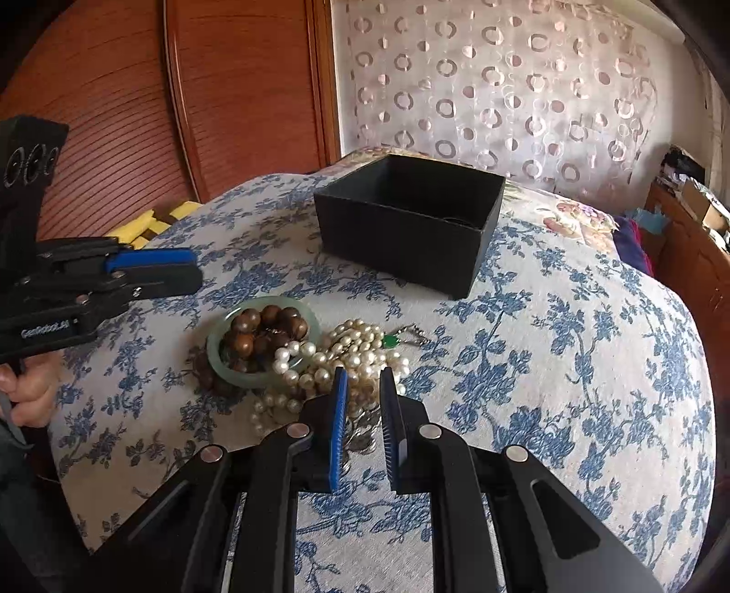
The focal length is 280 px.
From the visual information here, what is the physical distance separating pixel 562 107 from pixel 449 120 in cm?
84.6

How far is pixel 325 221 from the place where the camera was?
0.21 m

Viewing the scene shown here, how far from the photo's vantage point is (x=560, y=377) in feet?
0.46

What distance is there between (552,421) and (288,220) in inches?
11.94

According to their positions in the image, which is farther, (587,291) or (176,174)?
(176,174)

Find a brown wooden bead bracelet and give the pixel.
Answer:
(263, 331)

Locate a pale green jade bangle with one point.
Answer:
(218, 366)

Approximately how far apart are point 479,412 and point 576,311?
124mm

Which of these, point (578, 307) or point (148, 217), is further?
point (148, 217)

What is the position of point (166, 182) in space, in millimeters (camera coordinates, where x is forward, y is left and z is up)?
(676, 639, 407)

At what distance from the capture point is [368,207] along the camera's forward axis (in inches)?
7.16

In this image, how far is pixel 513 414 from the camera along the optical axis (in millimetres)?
130

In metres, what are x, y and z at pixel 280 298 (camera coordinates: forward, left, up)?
(0.185, 0.056, 0.006)

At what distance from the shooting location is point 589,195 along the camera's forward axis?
1395mm

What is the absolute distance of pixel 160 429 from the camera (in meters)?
0.13

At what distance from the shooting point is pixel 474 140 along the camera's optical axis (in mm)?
1633

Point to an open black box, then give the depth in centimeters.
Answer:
[411,224], 17.3 centimeters

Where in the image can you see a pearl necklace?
[351,347]

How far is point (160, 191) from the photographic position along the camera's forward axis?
26.44 inches

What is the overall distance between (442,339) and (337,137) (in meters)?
2.46

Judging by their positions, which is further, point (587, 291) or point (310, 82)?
point (310, 82)

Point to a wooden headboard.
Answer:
(113, 113)
